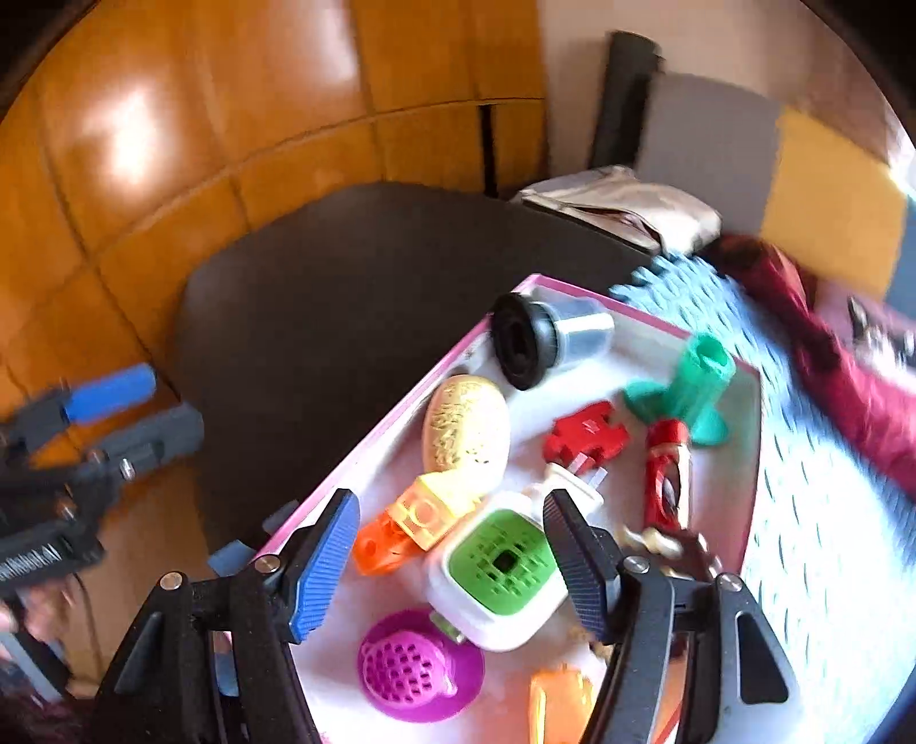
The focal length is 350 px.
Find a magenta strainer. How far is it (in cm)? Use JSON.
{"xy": [418, 667], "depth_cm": 9.6}
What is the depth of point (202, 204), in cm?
54.1
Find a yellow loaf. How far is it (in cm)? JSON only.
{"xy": [467, 432], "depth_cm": 17.2}
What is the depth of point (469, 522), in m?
0.129
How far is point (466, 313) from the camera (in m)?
0.307
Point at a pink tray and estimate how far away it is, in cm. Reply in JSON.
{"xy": [395, 412], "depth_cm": 18.5}
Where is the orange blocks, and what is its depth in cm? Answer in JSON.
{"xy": [410, 524], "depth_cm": 14.0}
